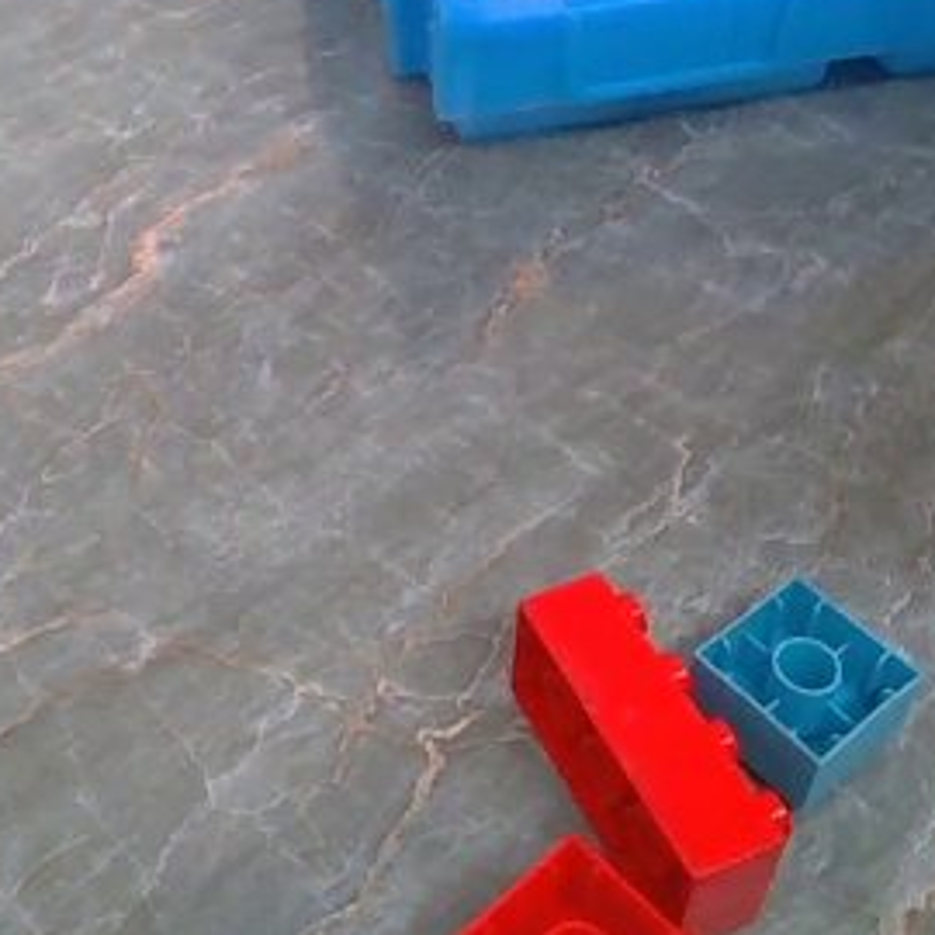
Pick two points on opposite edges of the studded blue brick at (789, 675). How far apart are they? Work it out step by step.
Physical span ≈ 3.5 cm
Endpoints: (739, 625), (871, 757)
Span in pixels = sqrt((871 - 739)^2 + (757 - 625)^2) = 187 px
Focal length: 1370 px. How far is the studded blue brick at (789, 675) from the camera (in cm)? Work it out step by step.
Distance = focal length * physical span / span in pixels = 1370 * 3.5 / 187 = 25.6 cm
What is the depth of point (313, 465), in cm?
34.2
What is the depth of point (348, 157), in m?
0.440
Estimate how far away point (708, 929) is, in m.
0.245
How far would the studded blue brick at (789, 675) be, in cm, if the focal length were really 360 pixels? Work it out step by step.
Distance = focal length * physical span / span in pixels = 360 * 3.5 / 187 = 6.7 cm
